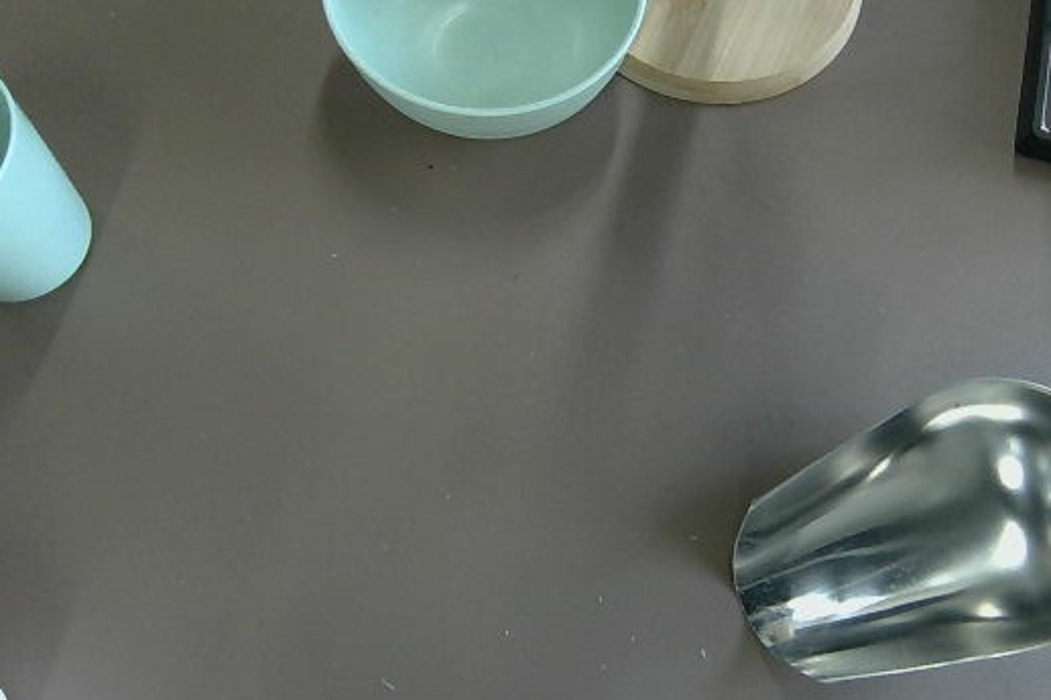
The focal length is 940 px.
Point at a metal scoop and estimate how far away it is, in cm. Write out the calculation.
Pixel: (966, 532)
Endpoints: (981, 381), (1025, 648)
Size in pixels = √((1025 − 981)² + (648 − 381)²) = 271 px
Real size ≈ 9.8 cm
Depth = focal length × real size / size in pixels = 940 × 9.8 / 271 = 34.0 cm
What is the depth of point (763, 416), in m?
0.396
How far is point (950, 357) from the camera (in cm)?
41.1
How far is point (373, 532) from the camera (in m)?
0.369
